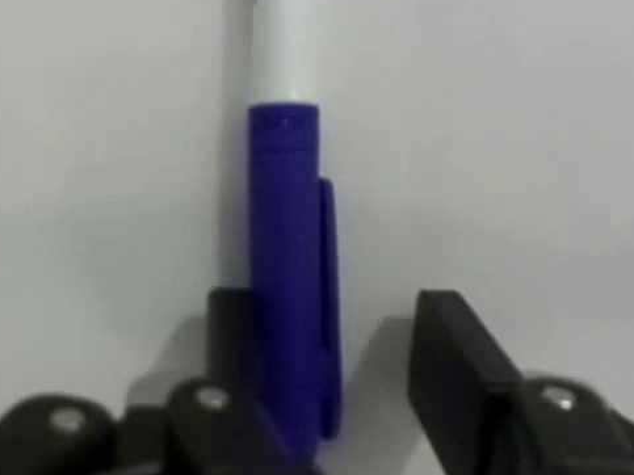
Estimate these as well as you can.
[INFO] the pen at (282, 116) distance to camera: 0.158 metres
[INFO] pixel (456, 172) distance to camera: 0.178 metres
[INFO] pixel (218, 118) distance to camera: 0.168 metres
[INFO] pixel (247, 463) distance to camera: 0.106 metres
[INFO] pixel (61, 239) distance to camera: 0.162 metres
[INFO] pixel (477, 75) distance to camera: 0.178 metres
